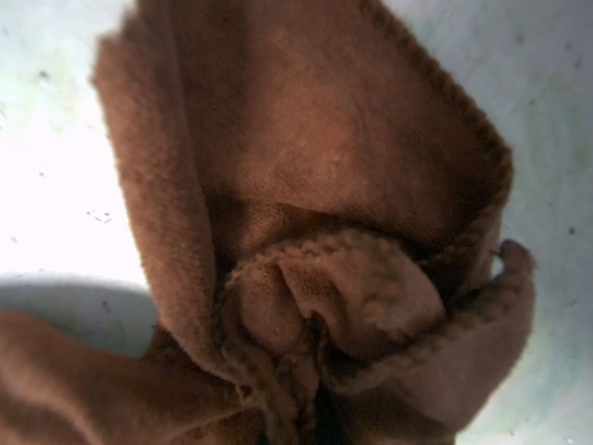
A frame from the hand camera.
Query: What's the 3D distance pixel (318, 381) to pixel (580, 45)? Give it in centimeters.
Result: 12.0 centimeters
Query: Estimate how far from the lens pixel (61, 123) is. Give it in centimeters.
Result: 6.9 centimeters
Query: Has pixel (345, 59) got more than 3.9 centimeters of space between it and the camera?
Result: yep
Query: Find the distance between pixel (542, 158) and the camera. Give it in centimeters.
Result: 8.3 centimeters
